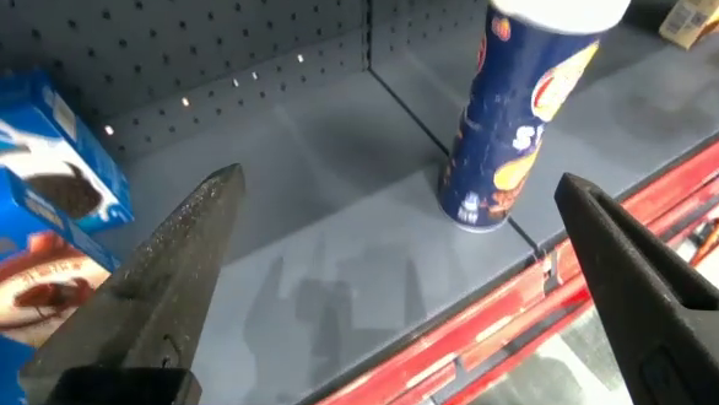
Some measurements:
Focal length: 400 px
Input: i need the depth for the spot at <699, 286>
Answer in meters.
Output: 0.079
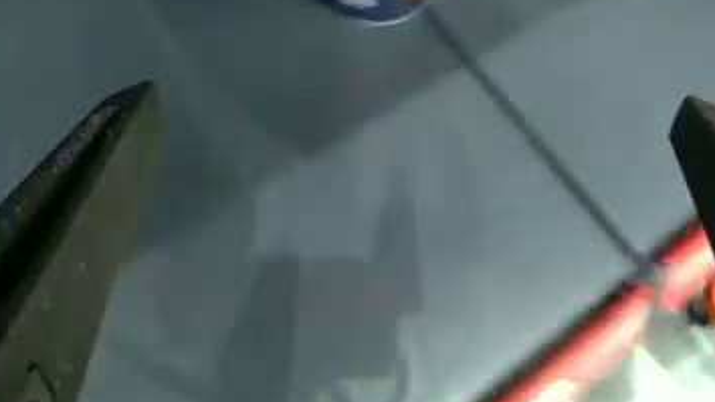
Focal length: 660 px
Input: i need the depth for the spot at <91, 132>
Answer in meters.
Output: 0.106
